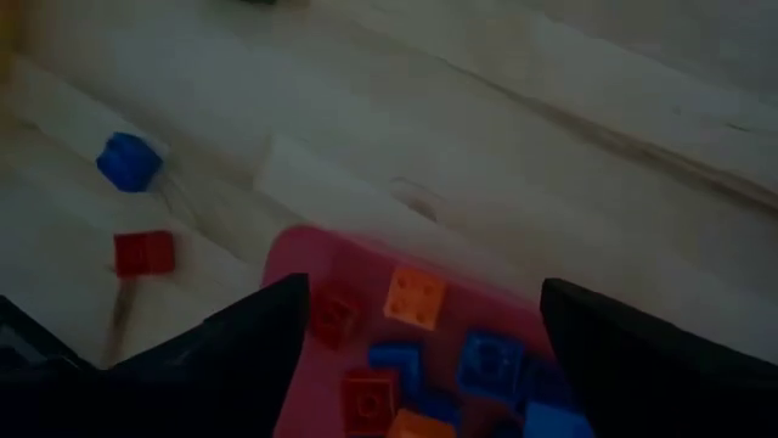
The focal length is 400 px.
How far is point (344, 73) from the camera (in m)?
0.265
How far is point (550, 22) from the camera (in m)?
0.232
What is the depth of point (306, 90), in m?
0.272
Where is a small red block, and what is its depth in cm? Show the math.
Location: (368, 385)
Opposite edges: (342, 402), (399, 402)
Size in pixels = 399 - 342 = 57 px
Actual size ≈ 3.4 cm
Depth = focal length · actual size / size in pixels = 400 · 3.4 / 57 = 23.9 cm
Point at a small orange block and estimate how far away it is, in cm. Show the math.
Location: (417, 290)
Opposite edges: (407, 323), (422, 271)
Size in pixels = √((422 - 407)² + (323 - 271)²) = 54 px
Actual size ≈ 3.2 cm
Depth = focal length · actual size / size in pixels = 400 · 3.2 / 54 = 23.7 cm
